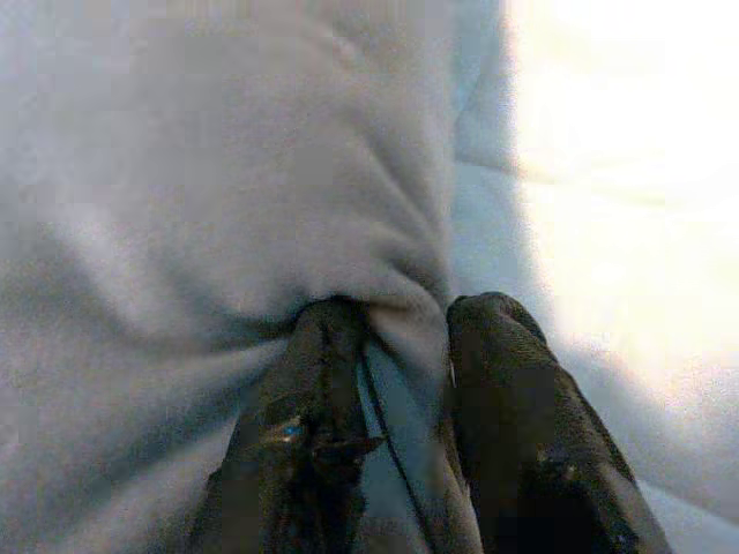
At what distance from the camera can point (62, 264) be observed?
8.8 cm

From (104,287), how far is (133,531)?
4.2cm

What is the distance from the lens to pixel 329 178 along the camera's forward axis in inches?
3.60

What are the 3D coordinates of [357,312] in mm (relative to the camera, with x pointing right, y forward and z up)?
(-2, 88, -8)

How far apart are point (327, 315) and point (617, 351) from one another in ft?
0.297

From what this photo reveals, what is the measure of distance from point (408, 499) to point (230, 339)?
0.144ft

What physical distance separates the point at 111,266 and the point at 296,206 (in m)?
0.036

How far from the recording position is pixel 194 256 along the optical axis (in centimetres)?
8.8

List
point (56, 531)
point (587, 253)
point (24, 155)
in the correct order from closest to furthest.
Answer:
point (56, 531) → point (24, 155) → point (587, 253)

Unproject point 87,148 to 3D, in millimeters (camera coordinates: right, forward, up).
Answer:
(-56, 93, 24)

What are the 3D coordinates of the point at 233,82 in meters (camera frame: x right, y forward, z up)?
(-0.027, 0.094, 0.038)

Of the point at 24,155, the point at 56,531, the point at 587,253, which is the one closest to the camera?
the point at 56,531

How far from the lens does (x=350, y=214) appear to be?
3.58 inches

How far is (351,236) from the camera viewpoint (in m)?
0.090

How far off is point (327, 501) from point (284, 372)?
0.065ft

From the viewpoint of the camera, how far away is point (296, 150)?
0.301 feet

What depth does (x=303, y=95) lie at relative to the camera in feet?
0.311

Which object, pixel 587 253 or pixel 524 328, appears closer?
pixel 524 328

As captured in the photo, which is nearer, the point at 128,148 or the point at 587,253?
the point at 128,148

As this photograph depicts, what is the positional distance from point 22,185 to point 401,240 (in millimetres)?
75

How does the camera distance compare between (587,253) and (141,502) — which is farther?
(587,253)

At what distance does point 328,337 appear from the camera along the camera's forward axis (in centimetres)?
8.1

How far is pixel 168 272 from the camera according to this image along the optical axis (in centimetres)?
8.7
